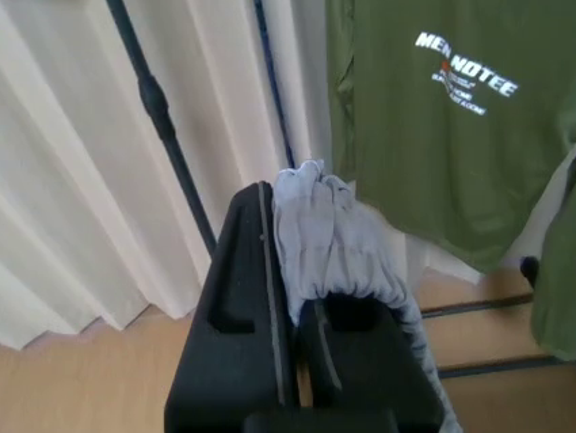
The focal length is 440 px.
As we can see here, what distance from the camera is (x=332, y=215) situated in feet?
0.288

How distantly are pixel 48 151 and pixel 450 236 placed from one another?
0.871 metres

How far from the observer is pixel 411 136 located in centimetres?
75.8

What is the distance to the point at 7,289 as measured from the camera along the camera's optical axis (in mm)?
1273

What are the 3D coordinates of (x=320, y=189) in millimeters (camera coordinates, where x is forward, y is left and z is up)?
(94, -6, 6)

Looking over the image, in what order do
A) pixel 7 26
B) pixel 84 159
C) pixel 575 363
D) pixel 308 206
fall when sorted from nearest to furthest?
pixel 308 206
pixel 7 26
pixel 84 159
pixel 575 363

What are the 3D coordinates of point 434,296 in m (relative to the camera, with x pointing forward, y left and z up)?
(1.285, -0.398, -0.224)

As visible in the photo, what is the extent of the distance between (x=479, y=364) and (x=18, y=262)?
1.254m

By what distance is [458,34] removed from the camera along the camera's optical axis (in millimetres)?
594

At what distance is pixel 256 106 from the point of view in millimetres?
837

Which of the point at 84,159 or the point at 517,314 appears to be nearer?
the point at 84,159

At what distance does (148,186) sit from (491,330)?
0.940m

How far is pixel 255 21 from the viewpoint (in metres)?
0.713

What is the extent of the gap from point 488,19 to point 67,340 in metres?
1.506

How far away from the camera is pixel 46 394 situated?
4.378ft

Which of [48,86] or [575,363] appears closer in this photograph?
[48,86]

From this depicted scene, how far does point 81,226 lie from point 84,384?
563 mm

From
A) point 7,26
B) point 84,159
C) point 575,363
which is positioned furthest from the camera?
point 575,363

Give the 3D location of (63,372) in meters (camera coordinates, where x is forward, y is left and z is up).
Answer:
(1.376, 0.741, -0.512)

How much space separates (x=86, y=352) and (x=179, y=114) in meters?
0.971

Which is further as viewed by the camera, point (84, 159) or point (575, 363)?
point (575, 363)

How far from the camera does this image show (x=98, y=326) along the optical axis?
1470 mm

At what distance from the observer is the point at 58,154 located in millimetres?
961
